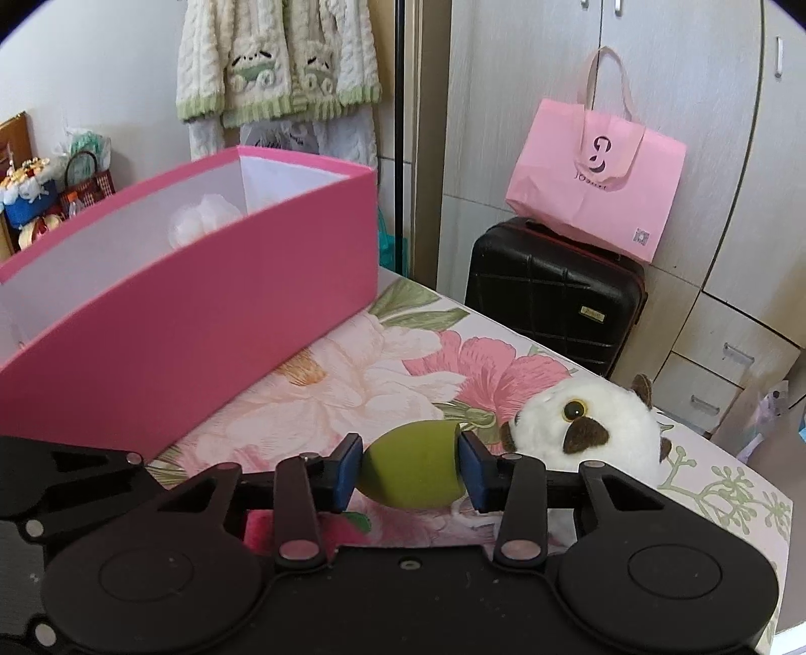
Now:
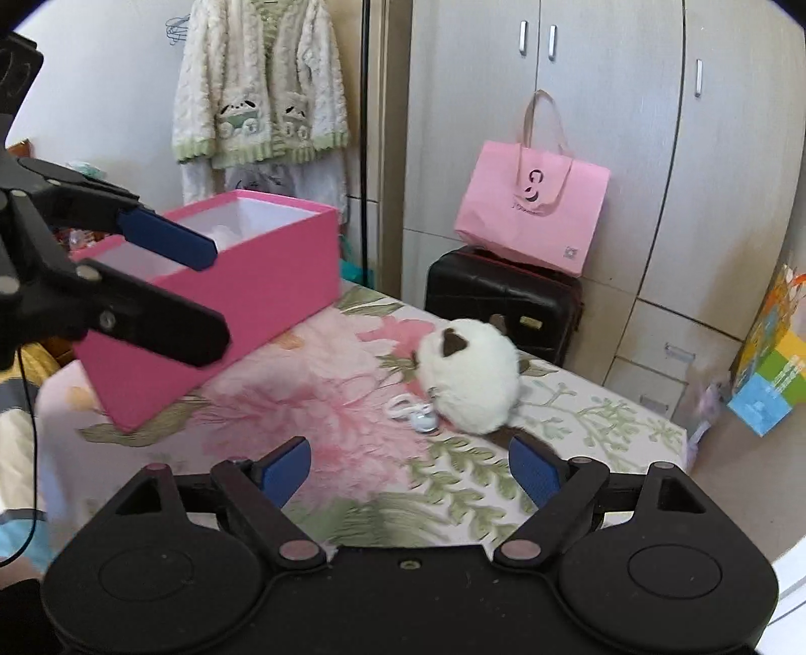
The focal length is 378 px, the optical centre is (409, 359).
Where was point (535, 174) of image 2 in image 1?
[602, 141]
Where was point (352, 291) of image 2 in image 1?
[396, 286]
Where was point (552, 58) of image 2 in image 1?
[618, 13]
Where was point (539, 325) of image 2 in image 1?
[602, 318]
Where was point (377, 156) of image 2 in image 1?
[411, 113]
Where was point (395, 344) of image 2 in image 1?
[460, 379]
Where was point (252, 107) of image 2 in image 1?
[268, 58]
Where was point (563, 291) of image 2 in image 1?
[629, 279]
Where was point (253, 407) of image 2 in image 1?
hidden
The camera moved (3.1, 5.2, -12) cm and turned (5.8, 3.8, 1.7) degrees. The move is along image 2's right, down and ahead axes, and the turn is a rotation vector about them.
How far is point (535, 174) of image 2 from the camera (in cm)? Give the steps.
Match in image 1: (602, 141)
Lens distortion: too large to triangulate
Estimated depth ≈ 73.8 cm
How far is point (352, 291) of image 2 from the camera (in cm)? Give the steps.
Match in image 1: (396, 286)
Lens distortion: small
Without the rotation = (396, 286) rotated by (-5.8, -3.8, -1.7) degrees = (370, 326)
Shift in y = 326 − 291 = 35 px
Pixels from centre = 326 − 359 = -33 px
Depth = (focal length × move down − pixels from centre × move ahead) / shift = (378 × 5.2 − (-33) × (-12)) / 35 = (1965.6 − 396) / 35 = 1569.6 / 35 = 44.8 cm
